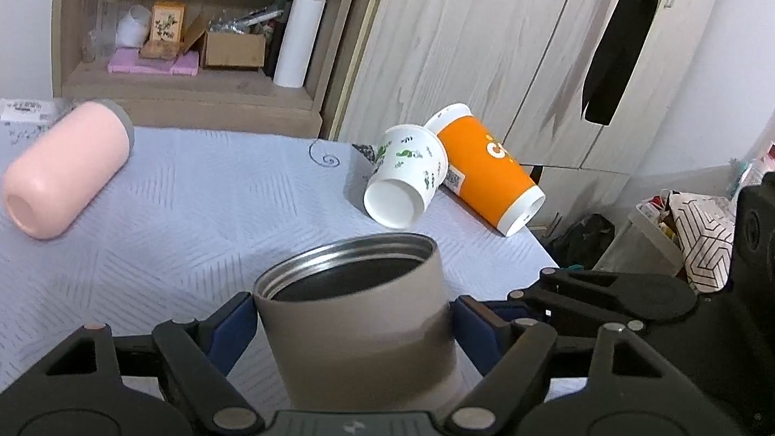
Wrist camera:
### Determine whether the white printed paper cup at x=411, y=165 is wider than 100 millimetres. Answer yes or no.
no

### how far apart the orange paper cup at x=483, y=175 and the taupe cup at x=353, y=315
approx. 292 millimetres

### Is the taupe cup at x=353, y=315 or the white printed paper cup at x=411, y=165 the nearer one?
the taupe cup

